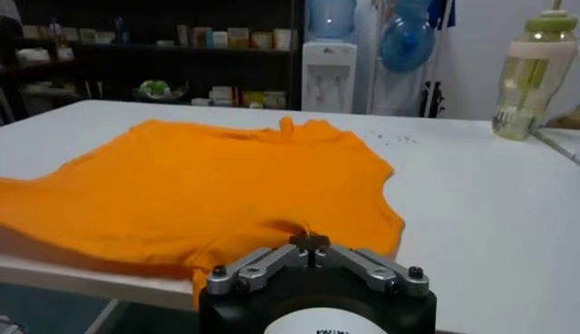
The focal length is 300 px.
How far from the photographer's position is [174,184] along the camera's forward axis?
0.460 metres

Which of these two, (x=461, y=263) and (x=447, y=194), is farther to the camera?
(x=447, y=194)

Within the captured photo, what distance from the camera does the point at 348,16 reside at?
1.605 metres

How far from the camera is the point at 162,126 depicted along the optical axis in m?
0.677

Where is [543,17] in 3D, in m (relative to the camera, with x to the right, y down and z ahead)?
(0.462, -0.281, 0.551)

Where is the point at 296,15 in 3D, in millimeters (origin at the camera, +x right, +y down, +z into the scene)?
(21, -948, 1839)

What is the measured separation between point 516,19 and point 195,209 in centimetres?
209.2

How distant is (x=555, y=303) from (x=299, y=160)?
0.377 metres

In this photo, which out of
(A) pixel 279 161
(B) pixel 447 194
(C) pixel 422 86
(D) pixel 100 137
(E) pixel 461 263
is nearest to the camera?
(E) pixel 461 263

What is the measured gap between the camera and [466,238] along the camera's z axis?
0.356 m

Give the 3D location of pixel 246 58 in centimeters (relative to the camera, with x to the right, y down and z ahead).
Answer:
(-32.1, -75.4, 202.7)

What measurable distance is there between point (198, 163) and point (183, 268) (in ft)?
0.832

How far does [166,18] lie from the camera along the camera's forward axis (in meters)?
2.011

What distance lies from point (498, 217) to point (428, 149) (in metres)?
0.222

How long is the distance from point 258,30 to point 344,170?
5.683ft

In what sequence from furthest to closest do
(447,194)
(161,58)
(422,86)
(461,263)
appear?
(161,58), (422,86), (447,194), (461,263)

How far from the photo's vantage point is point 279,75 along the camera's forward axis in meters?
2.042

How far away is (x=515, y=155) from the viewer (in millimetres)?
563

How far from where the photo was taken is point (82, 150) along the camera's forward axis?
0.580 metres

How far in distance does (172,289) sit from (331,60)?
1529 mm

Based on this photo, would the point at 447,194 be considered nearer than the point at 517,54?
Yes

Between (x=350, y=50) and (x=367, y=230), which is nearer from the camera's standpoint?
(x=367, y=230)

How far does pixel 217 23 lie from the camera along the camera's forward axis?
1970mm
